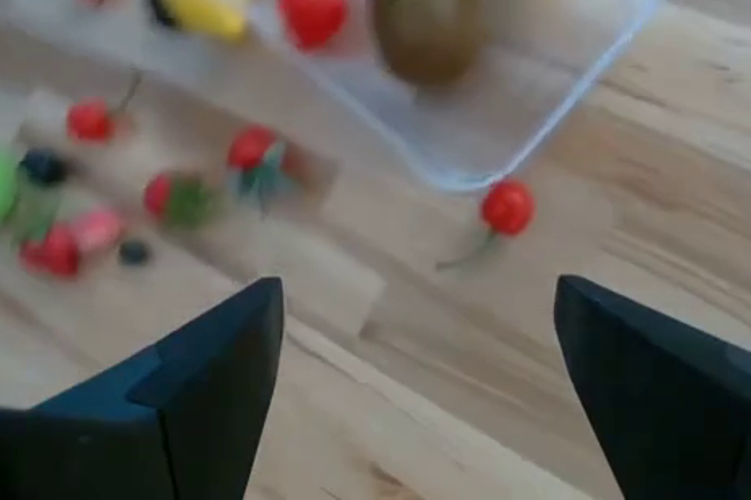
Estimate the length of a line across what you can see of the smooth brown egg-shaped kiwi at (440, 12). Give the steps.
Physical size ~ 4.9 cm
Edge pixels: (373, 23), (479, 6)
Apparent size = sqrt((479 - 373)**2 + (23 - 6)**2) = 107 px
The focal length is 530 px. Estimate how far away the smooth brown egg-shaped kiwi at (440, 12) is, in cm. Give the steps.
Depth = focal length * physical size / apparent size = 530 * 4.9 / 107 = 24.3 cm
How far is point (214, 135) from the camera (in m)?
0.313
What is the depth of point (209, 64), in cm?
31.7
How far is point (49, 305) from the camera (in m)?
0.340
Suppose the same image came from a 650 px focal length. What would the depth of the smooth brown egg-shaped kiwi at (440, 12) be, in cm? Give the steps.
Depth = focal length * physical size / apparent size = 650 * 4.9 / 107 = 29.8 cm
